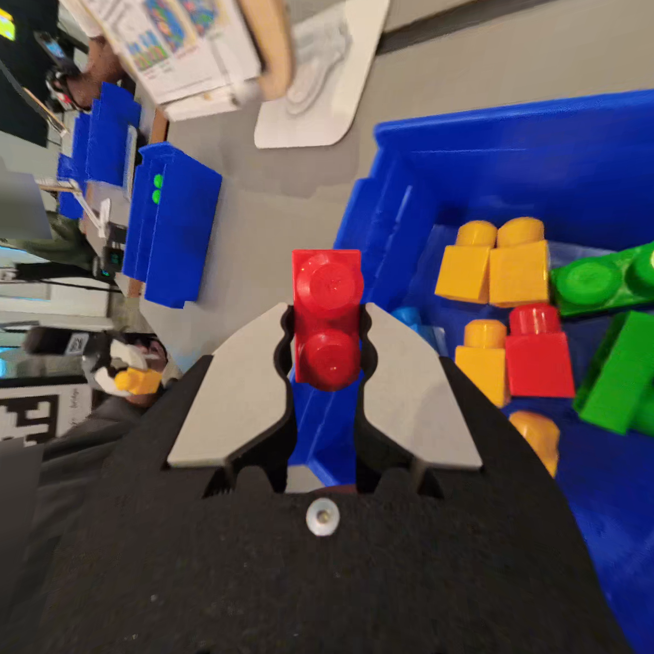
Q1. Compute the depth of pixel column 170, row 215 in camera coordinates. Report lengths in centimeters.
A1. 50.4cm

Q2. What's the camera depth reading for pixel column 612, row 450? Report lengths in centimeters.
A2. 16.9cm

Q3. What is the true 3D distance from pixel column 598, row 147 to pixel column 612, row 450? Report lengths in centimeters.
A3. 17.2cm

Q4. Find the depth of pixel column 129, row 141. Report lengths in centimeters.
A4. 82.5cm

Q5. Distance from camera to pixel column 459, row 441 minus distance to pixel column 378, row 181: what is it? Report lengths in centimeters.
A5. -12.9cm

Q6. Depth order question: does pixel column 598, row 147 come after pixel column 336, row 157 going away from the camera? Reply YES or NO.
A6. NO

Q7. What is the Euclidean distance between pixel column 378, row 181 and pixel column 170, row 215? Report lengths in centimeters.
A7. 45.8cm

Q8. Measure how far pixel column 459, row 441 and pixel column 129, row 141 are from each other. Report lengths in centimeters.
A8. 114.5cm

